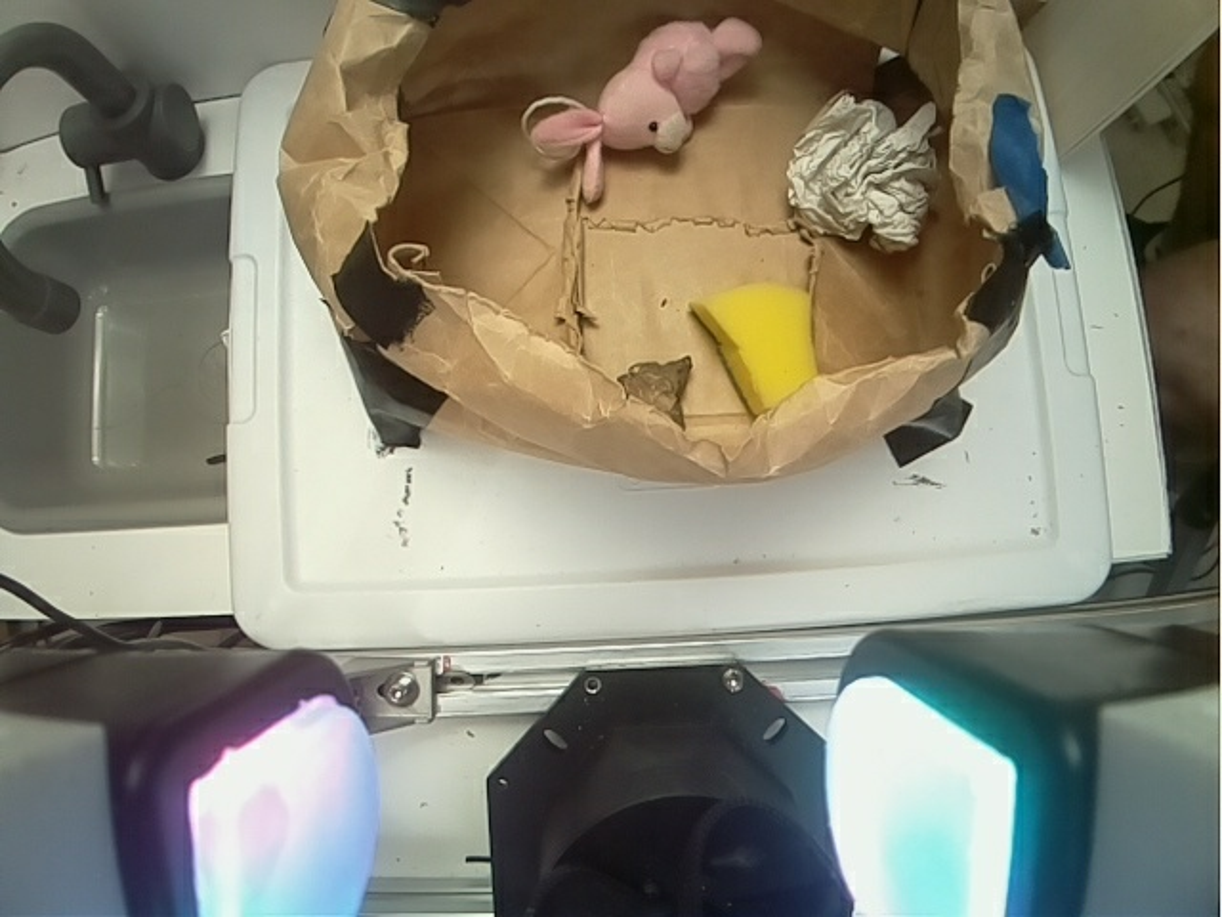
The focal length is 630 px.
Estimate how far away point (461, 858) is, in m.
0.269
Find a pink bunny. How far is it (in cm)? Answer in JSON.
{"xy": [680, 65], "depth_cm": 26.4}
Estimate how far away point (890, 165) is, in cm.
25.8
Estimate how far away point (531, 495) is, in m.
0.280
